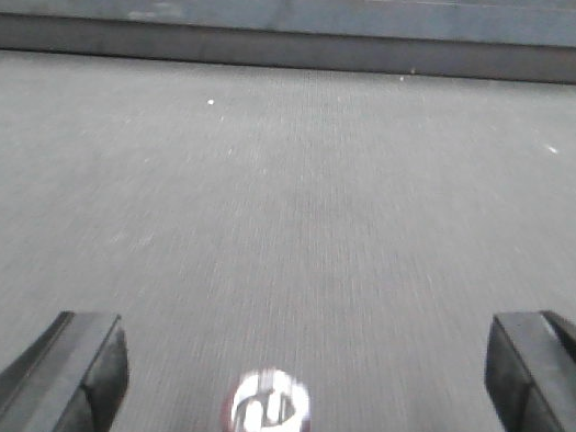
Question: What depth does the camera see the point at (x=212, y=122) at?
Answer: 18.6 inches.

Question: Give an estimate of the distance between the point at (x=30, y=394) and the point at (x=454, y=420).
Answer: 7.1 inches.

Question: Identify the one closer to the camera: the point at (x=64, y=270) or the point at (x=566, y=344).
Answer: The point at (x=566, y=344).

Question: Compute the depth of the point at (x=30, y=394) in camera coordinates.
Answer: 3.7 inches.

